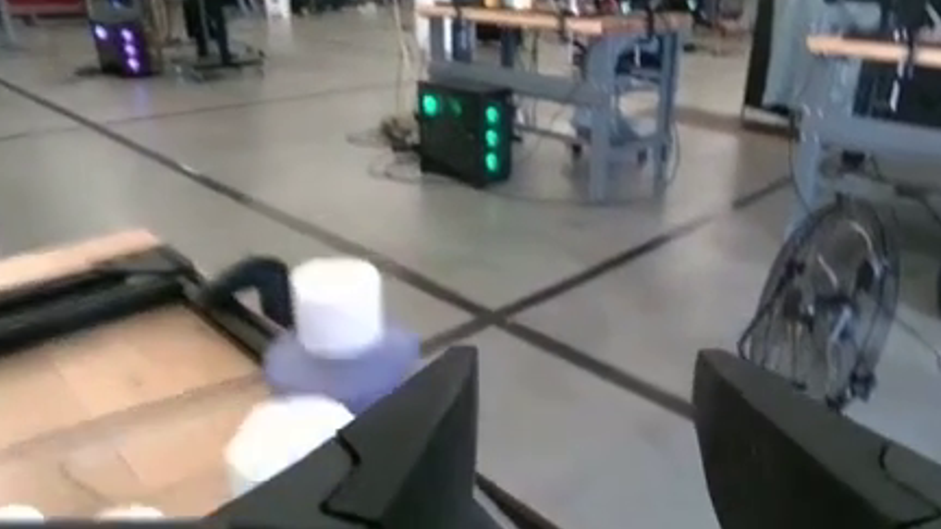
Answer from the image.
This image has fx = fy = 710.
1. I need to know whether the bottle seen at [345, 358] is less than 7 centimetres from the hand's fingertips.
no
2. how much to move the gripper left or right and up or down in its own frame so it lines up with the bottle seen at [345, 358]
left by 6.7 centimetres, down by 5.0 centimetres
